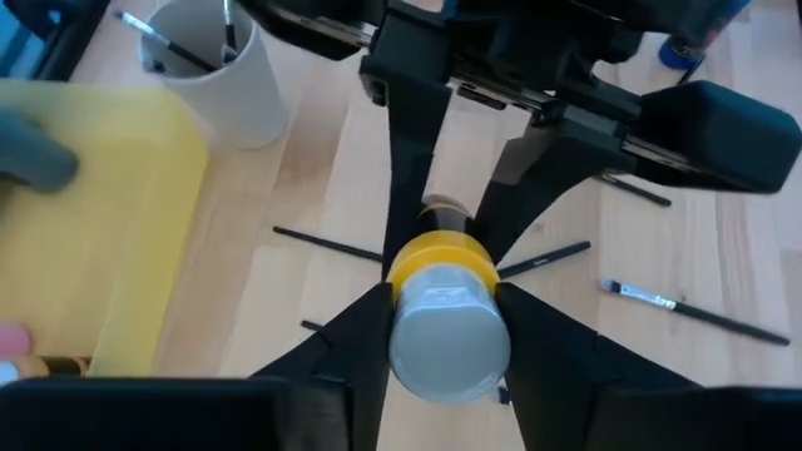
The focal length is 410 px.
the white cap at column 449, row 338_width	1 in
